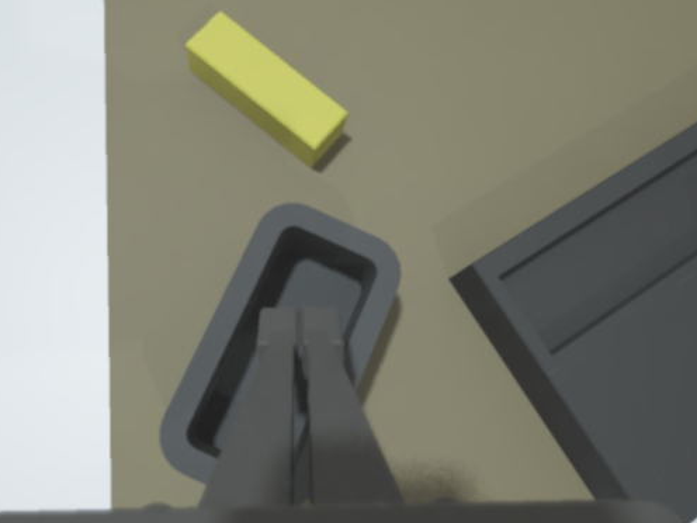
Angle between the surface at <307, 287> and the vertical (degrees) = 90
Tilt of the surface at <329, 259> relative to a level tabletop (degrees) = 89
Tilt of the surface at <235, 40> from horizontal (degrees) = 0
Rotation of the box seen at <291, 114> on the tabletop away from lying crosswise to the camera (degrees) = 39
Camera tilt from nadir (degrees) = 16
